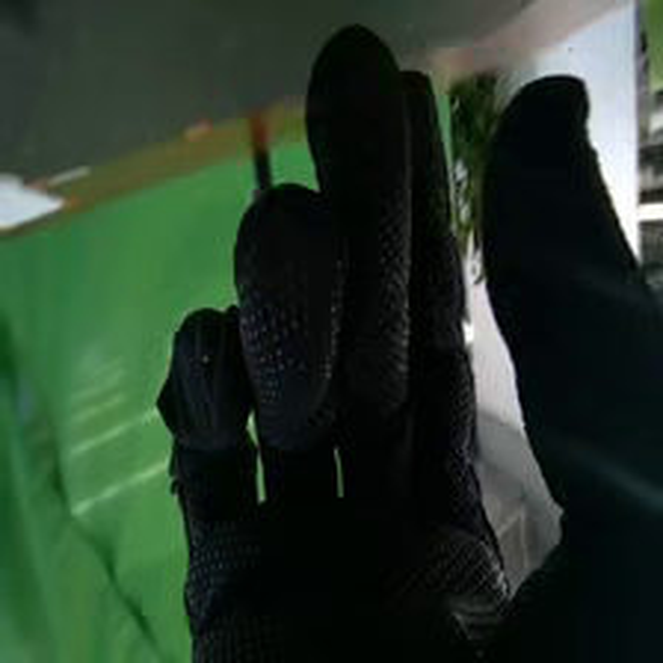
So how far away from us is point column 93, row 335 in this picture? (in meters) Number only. 1.123
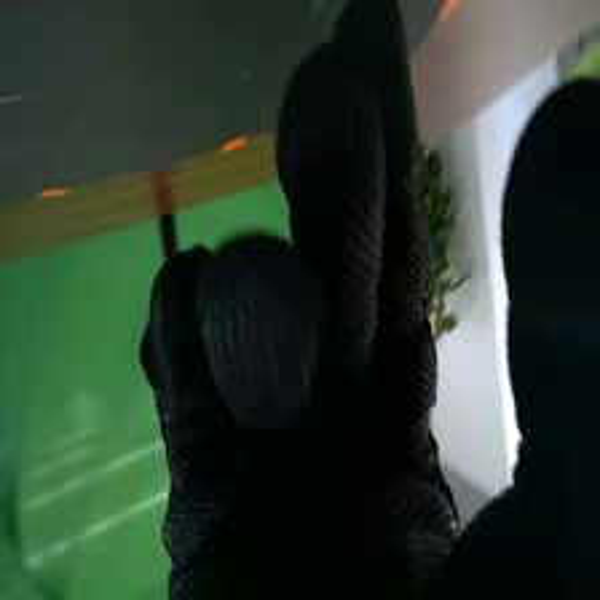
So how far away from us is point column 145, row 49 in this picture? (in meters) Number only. 0.168
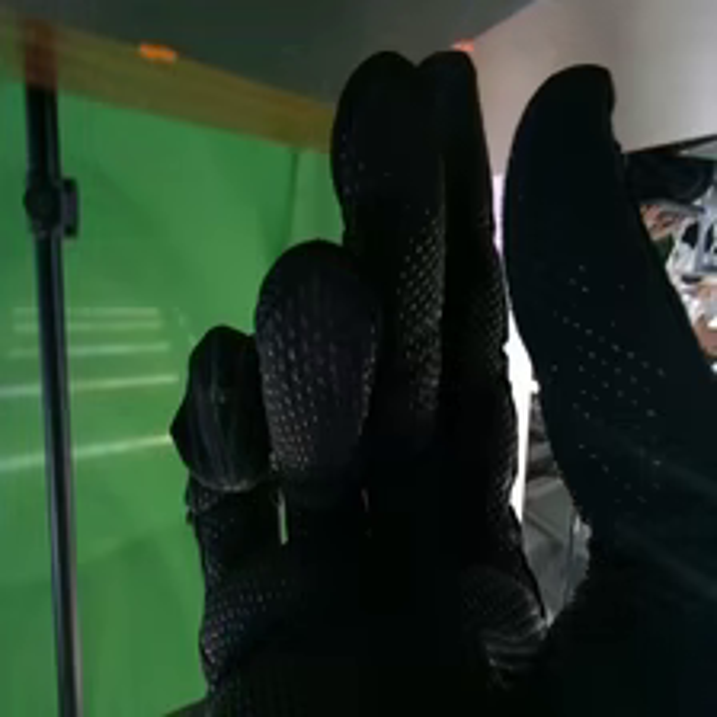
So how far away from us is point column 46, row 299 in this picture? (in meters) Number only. 0.322
